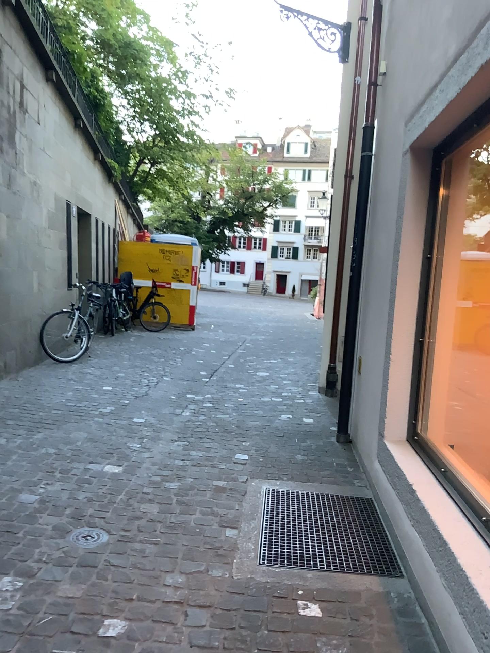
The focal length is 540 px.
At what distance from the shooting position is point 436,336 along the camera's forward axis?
3.16m

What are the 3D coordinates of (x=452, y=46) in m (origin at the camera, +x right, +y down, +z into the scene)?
(0.85, -1.12, 2.23)

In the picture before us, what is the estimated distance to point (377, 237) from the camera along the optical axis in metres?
3.89

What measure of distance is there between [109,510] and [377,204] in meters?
2.74

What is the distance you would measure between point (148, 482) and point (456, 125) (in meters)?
2.59

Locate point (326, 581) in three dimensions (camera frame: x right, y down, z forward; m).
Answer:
(0.35, 1.12, 2.32)

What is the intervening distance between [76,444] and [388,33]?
375cm

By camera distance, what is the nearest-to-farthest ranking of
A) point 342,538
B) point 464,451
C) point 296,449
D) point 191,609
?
point 191,609 → point 342,538 → point 464,451 → point 296,449

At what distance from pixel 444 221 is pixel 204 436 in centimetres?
243

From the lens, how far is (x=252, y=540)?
2.64 metres

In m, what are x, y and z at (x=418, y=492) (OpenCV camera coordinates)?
(0.76, 0.75, 2.37)

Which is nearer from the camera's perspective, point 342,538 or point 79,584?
point 79,584

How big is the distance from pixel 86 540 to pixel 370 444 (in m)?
1.92

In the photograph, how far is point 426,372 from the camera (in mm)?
3162

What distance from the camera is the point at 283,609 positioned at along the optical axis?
211cm

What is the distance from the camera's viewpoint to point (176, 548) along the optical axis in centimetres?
251

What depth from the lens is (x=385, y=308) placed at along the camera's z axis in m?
3.53

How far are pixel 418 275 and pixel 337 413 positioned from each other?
1.99 m

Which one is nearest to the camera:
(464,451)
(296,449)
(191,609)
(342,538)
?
(191,609)

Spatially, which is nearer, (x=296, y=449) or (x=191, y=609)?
(x=191, y=609)

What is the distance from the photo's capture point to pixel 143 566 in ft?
7.69

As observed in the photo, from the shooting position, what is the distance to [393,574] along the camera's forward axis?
2.39m
